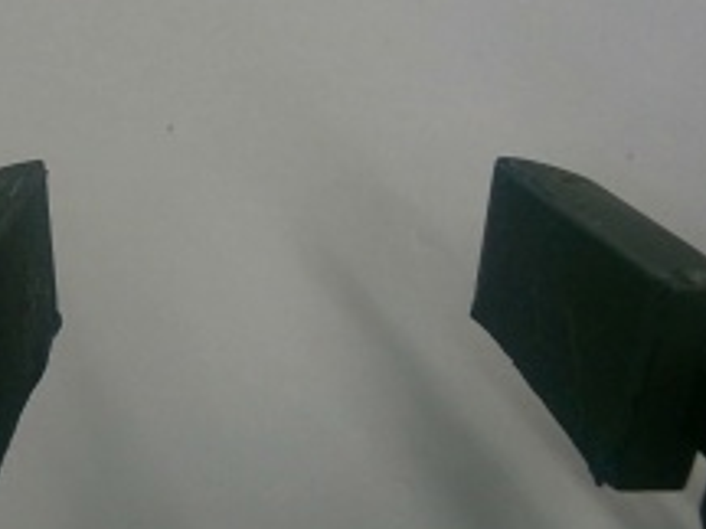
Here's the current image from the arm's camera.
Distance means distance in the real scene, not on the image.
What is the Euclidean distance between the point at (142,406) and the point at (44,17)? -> About 5.1 inches.
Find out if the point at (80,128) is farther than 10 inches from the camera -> No.
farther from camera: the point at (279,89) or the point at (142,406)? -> The point at (279,89).
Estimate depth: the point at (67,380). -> About 6.5 inches.
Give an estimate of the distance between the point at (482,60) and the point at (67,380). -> About 5.1 inches.
